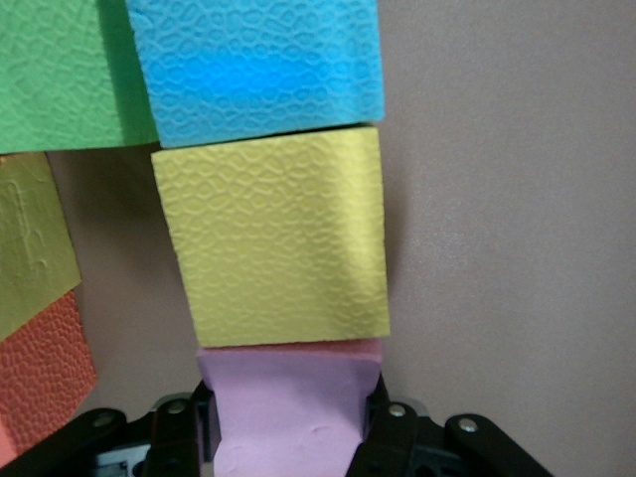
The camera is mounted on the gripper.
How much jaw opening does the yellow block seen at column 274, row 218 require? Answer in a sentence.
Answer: In reality, the yellow block seen at column 274, row 218 is 58 mm wide.
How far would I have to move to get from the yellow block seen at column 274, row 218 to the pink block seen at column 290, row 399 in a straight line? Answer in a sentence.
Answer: distance from the yellow block seen at column 274, row 218 to the pink block seen at column 290, row 399 is roughly 67 mm
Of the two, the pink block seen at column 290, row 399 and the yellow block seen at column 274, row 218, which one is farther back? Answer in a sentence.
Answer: For the pink block seen at column 290, row 399 versus the yellow block seen at column 274, row 218, the deeper object is the pink block.
